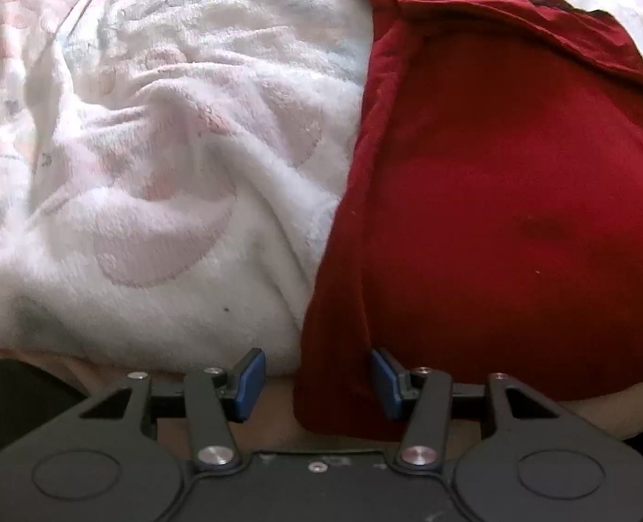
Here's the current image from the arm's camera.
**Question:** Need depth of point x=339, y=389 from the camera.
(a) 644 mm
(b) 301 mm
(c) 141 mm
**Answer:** c

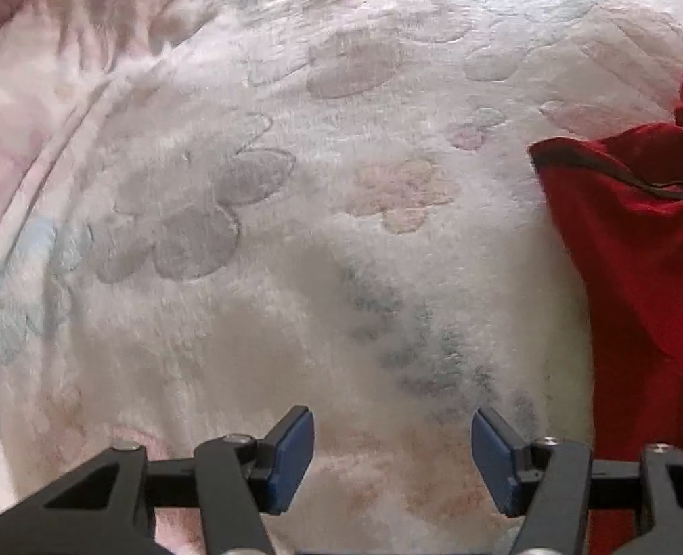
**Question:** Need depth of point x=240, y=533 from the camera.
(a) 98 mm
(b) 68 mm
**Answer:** b

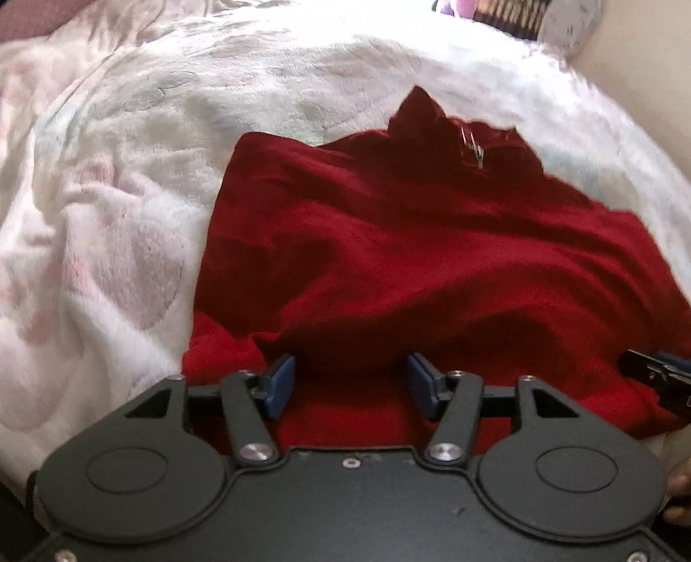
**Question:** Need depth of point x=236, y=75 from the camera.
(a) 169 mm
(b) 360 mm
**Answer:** b

